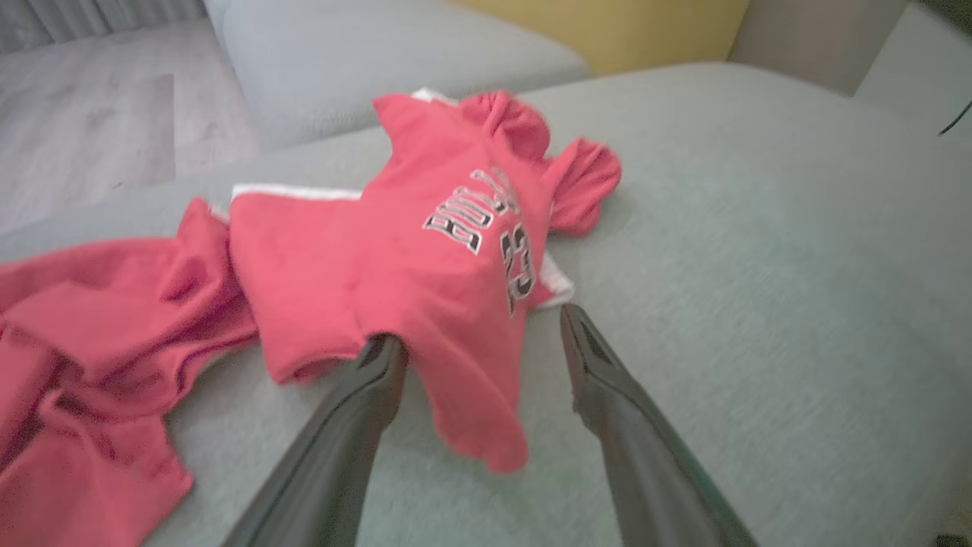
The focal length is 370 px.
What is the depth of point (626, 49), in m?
0.671
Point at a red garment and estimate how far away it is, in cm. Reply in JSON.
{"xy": [413, 260], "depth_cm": 11.6}
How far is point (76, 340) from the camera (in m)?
0.137
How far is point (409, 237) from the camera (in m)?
0.128
